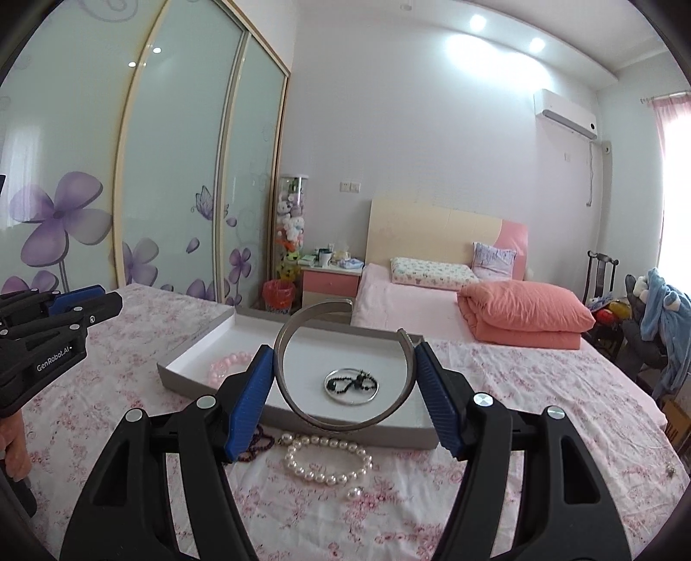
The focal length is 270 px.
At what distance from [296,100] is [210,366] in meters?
2.52

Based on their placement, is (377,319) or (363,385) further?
(377,319)

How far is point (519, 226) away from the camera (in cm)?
202.8

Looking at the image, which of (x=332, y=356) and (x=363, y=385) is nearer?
(x=363, y=385)

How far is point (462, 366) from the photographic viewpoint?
0.38 meters

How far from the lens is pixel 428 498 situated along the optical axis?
16.3 cm

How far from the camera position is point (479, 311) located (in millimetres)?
1185

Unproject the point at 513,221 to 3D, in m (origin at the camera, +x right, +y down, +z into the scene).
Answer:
(1.560, -0.541, 2.074)

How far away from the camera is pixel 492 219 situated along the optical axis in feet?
6.73

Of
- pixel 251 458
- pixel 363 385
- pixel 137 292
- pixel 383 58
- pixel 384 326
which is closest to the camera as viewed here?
pixel 251 458

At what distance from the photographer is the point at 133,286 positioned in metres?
0.55

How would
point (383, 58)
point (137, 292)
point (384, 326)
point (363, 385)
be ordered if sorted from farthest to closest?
1. point (383, 58)
2. point (384, 326)
3. point (137, 292)
4. point (363, 385)

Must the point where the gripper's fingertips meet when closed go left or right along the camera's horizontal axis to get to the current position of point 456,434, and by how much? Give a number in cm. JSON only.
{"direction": "right", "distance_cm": 3.2}

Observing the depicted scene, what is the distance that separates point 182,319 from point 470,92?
2.73m

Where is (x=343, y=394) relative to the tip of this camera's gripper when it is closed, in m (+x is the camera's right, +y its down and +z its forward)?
(-0.002, 0.102, 0.174)

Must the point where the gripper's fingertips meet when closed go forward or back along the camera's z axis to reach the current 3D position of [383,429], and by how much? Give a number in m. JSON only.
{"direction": "forward", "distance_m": 0.087}

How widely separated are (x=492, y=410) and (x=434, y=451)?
208 mm

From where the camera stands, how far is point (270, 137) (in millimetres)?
1994

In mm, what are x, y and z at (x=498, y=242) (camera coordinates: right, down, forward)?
(1358, -329, 2063)

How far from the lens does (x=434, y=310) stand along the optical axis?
1.42 m

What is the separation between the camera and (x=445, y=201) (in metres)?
2.13

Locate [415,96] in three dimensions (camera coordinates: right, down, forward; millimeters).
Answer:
(637, -1647, 1925)

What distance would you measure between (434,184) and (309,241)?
121.7 centimetres

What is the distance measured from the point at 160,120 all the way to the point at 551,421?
143.5 cm

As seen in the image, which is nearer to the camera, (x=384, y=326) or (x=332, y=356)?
(x=332, y=356)

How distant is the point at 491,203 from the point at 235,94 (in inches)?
87.28

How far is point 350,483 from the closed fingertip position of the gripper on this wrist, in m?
0.15
